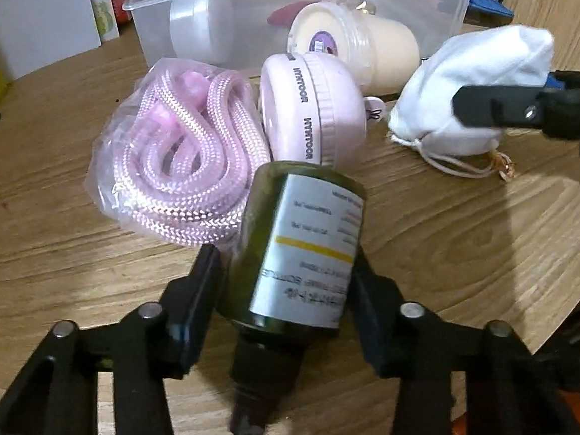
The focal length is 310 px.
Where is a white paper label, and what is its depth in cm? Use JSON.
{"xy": [303, 280], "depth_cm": 8.0}
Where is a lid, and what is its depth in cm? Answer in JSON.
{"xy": [200, 18], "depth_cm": 16.7}
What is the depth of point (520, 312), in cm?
10.4
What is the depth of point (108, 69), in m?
0.233
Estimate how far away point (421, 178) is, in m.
0.159
